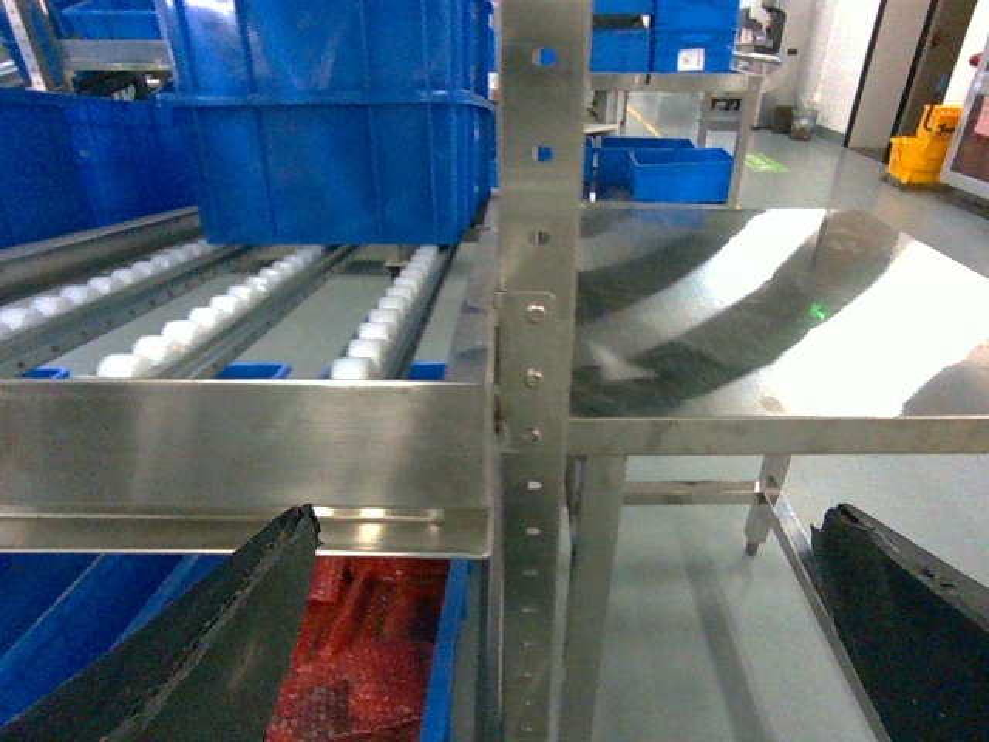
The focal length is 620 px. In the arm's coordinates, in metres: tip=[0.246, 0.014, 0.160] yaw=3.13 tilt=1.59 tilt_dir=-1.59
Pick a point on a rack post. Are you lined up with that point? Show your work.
Rack post: pixel (532, 354)
Where the gripper would land if lowered vertically: below the image
Gap right in the image ≈ 0.007 m
Gap up in the image ≈ 0.293 m
Image right, in the arm's axes = (cos(yaw), sin(yaw)) = (cos(3.13), sin(3.13)) = (-1.000, 0.012)
Image up, in the arm's axes = (-sin(yaw), cos(yaw)) = (-0.012, -1.000)
Move = gap right × image right + gap up × image up = 0.007 × (-1.000, 0.012) + 0.293 × (-0.012, -1.000) = (-0.011, -0.293) m
Target = tip + move = (0.246, 0.014) + (-0.011, -0.293) = (0.235, -0.279) m
Distance to move = √((-0.011)² + (-0.293)²) = 0.293 m
Lined up (within 0.02 m)? 0.293 ≥ 0.02, so no
